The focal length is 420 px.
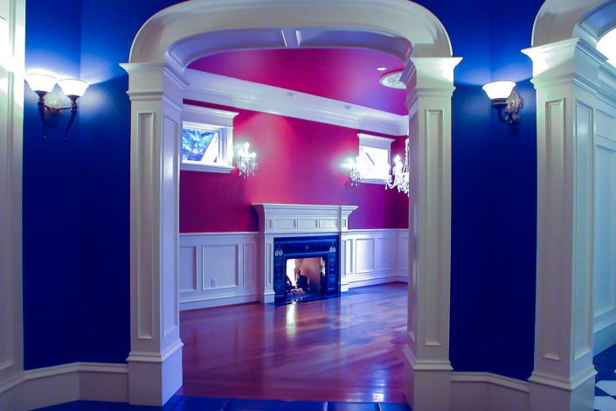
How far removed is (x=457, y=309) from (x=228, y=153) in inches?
171

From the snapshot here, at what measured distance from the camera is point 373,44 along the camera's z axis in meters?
3.23

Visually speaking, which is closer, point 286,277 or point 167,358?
point 167,358

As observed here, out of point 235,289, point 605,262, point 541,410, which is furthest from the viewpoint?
point 235,289

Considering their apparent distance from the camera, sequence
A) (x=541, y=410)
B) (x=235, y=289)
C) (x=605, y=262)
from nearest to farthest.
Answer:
(x=541, y=410) → (x=605, y=262) → (x=235, y=289)

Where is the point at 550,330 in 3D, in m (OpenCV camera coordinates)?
(1.56, 0.81, 2.71)

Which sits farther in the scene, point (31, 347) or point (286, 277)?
point (286, 277)

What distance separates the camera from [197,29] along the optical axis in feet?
10.0

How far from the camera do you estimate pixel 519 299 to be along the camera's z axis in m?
2.87

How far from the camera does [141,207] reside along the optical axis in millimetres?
3080

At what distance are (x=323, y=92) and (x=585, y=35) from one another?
4037mm

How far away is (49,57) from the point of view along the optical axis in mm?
3041

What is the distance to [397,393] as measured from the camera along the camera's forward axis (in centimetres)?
330

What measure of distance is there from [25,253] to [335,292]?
524 centimetres

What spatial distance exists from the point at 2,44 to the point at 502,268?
3668mm

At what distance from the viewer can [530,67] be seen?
2826 mm

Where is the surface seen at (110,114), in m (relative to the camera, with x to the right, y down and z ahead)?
(-1.46, -0.68, 3.13)

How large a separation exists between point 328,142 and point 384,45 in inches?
175

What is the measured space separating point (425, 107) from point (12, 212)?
9.51 ft

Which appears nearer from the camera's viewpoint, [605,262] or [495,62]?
[495,62]

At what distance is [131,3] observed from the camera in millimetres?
3139

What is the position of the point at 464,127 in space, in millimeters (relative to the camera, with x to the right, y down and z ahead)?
(1102, -551, 2973)

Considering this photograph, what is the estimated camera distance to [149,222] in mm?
3076
